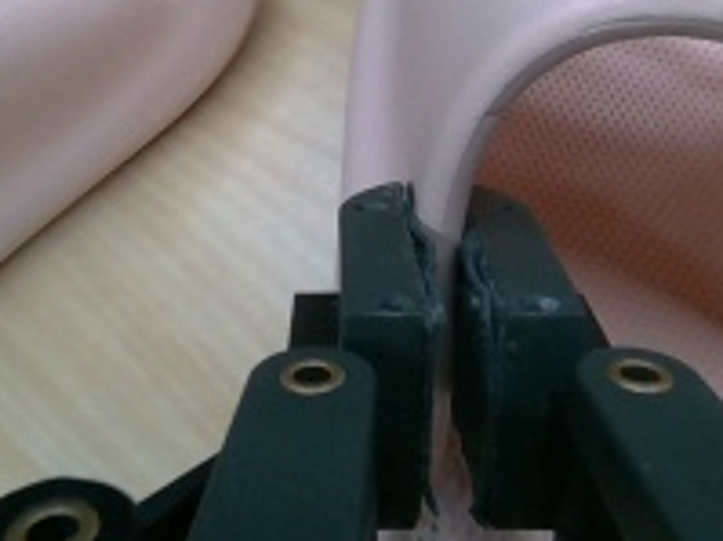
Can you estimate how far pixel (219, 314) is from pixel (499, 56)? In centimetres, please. 15 centimetres
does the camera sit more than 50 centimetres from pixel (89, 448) No
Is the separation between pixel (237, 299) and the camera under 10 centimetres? No
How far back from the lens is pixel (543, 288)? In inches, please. 3 inches
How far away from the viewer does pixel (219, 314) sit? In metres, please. 0.22 metres
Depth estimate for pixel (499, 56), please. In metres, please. 0.08 metres
